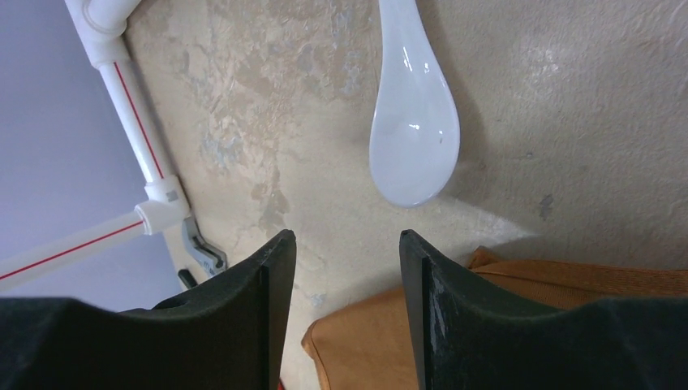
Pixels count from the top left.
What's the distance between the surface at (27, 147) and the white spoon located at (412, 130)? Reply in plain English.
Just about 47.9 cm.
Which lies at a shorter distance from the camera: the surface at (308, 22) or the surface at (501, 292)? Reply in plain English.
I'd say the surface at (501, 292).
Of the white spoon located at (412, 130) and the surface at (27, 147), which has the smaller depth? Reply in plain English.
The white spoon located at (412, 130), I think.
